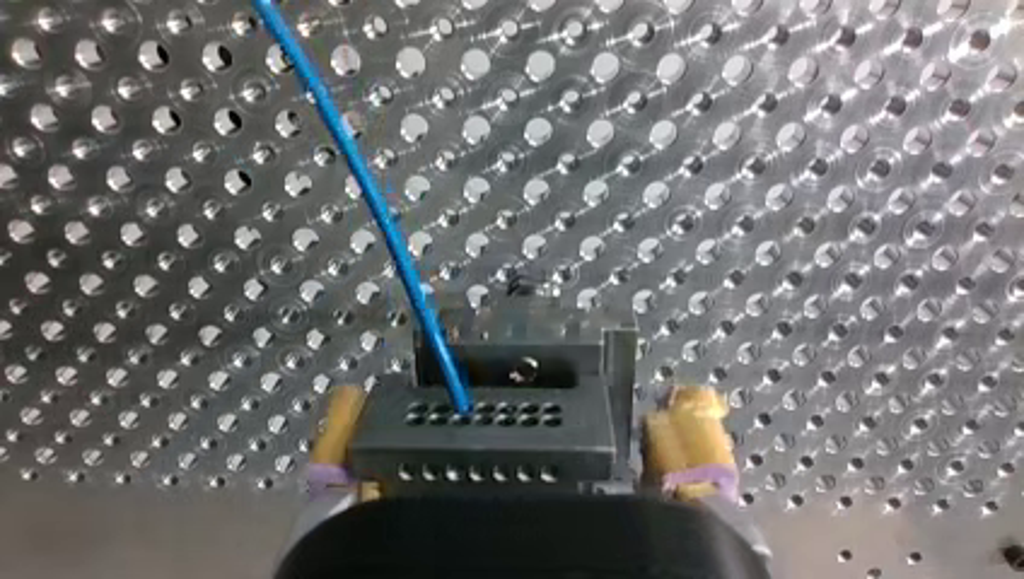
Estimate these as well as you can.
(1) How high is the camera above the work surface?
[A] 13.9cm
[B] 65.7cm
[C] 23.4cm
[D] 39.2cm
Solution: [C]
